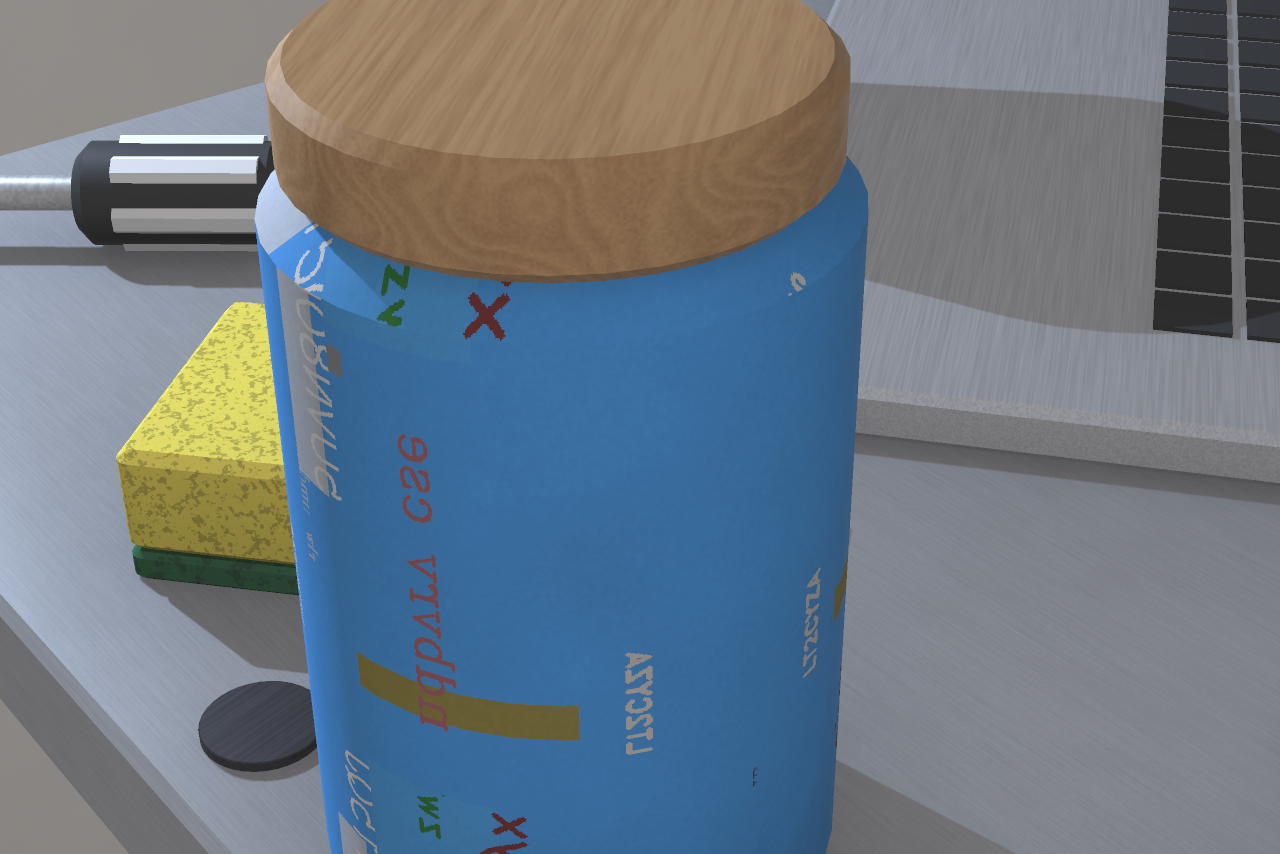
Input: How far into the scene is pixel [443, 86], counting from the camera, in mm? Just the number.
Output: 234
Input: Which sits further from the lens, pixel [1100, 63] or the jar @ [567, 417]?
Output: pixel [1100, 63]
Input: Tell me the distance between the camera and pixel [1205, 843]. Measure in mm. Just the number.
Output: 310
